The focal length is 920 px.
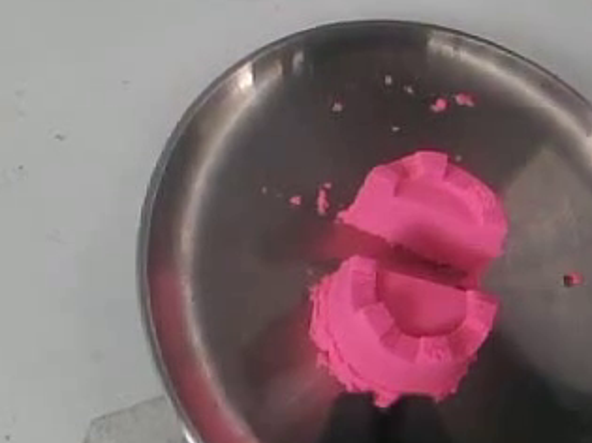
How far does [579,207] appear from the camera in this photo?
440 mm

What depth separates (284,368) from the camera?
0.368 metres

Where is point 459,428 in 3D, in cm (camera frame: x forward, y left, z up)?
(37.4, -6.7, -8.5)

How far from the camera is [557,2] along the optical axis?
1.646 feet

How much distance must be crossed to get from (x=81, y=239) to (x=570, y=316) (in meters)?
0.215

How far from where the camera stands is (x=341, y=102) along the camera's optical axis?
430mm

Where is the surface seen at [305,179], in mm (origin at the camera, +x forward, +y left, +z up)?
(408, -4, 19)

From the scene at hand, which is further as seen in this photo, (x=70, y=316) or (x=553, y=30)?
(x=553, y=30)

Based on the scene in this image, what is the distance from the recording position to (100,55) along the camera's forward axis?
0.413 m

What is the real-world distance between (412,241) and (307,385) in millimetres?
74

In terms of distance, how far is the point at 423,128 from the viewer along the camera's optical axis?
0.436 meters

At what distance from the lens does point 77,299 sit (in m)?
0.362

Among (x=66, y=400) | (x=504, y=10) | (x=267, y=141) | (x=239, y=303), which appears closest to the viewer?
(x=66, y=400)

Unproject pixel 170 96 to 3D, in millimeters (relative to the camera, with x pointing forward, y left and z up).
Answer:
(412, 55, 55)

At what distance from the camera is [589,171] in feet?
1.465

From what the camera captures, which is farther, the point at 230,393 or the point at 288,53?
the point at 288,53

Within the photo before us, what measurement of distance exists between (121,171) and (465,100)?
0.170m

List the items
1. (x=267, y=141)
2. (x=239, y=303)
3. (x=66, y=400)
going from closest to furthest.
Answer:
1. (x=66, y=400)
2. (x=239, y=303)
3. (x=267, y=141)

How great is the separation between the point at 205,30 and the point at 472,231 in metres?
0.158

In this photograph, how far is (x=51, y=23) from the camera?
414mm

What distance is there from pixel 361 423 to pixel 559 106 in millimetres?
378

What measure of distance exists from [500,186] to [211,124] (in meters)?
0.140

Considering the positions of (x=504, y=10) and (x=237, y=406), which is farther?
(x=504, y=10)
